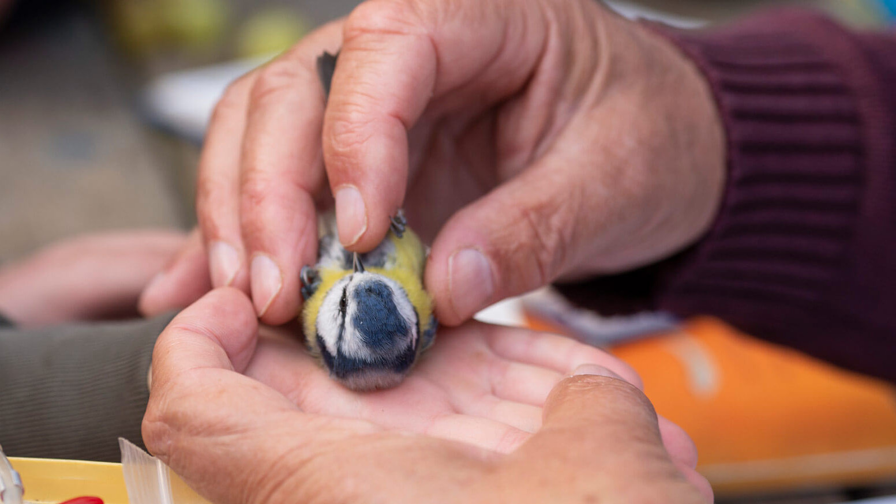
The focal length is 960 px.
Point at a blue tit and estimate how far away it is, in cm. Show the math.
Pixel: (367, 308)
Opposite edges: (366, 388), (400, 211)
Span in pixels = sqrt((400 - 366)^2 + (388 - 211)^2) = 180 px
Real span: about 3.6 cm
Distance from the camera = focal length * real span / span in pixels = 960 * 3.6 / 180 = 19.2 cm
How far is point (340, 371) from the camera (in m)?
0.181
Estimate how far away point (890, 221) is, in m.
0.258
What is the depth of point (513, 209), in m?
0.197
